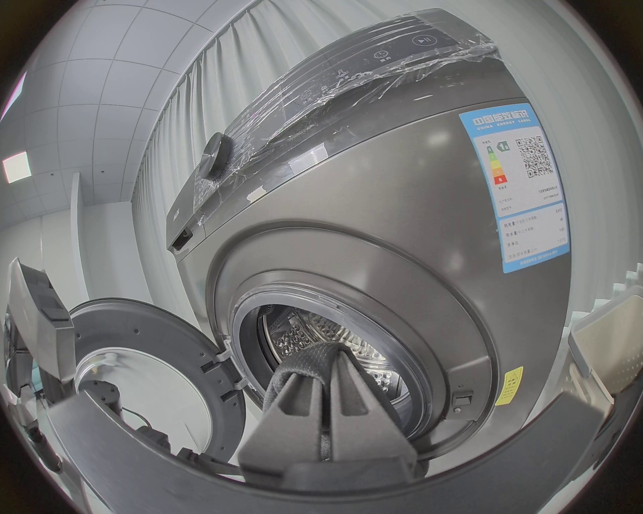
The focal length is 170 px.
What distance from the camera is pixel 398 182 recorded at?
0.348 feet

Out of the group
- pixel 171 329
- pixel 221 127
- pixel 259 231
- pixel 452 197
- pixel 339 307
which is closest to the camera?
pixel 452 197

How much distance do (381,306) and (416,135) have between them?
0.442 feet

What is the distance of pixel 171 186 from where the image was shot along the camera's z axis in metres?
1.277

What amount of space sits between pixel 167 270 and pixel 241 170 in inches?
95.80

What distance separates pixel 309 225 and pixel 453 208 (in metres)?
0.110

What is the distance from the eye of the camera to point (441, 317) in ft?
0.379

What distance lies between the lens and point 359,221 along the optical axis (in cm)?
12.6

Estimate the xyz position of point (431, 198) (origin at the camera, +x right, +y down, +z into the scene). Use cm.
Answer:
(7.1, -3.8, 9.9)

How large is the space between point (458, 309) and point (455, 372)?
0.073 m

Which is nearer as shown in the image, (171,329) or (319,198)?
(319,198)

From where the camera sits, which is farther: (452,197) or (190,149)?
(190,149)

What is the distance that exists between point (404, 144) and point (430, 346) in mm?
163

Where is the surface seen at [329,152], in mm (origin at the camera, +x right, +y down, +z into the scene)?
(6, -80, 121)

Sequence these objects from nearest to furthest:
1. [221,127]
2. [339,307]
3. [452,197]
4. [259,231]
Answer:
[452,197], [339,307], [259,231], [221,127]

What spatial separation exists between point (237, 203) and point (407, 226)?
17.2cm

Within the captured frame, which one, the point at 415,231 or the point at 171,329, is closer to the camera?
the point at 415,231

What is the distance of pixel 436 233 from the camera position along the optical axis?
0.338ft

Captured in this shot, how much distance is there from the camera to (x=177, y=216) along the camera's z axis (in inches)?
10.65

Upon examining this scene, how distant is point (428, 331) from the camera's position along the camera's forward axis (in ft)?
0.409

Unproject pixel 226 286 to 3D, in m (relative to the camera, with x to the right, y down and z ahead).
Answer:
(-0.153, 0.047, 0.252)

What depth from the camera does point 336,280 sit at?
15.9 cm

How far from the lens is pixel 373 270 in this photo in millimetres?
135
